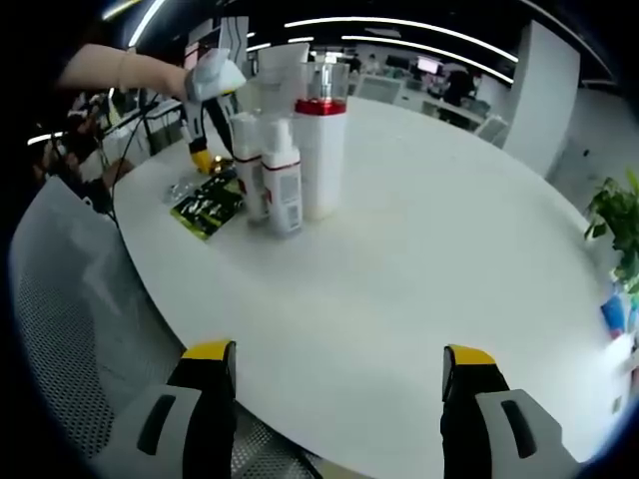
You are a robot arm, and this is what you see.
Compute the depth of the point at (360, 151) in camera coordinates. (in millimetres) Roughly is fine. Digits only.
383
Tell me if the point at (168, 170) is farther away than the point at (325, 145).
yes
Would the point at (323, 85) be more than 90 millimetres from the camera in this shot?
yes
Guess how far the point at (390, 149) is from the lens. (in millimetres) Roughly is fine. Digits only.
407
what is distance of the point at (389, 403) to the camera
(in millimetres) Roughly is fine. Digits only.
118
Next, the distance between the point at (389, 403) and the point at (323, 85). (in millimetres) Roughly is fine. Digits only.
250
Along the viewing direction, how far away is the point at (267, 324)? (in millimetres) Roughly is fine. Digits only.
154
